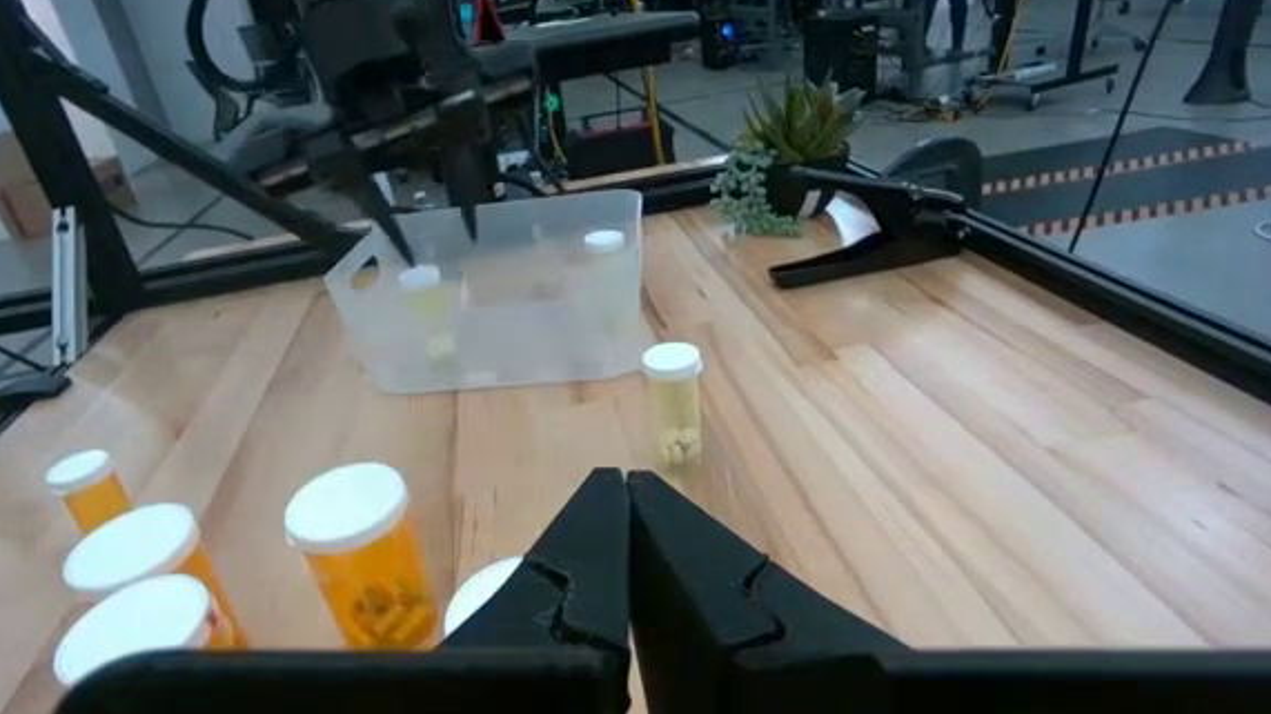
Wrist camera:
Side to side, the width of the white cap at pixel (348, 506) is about 4.5cm.
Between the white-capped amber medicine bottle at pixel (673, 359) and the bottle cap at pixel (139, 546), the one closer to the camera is the bottle cap.
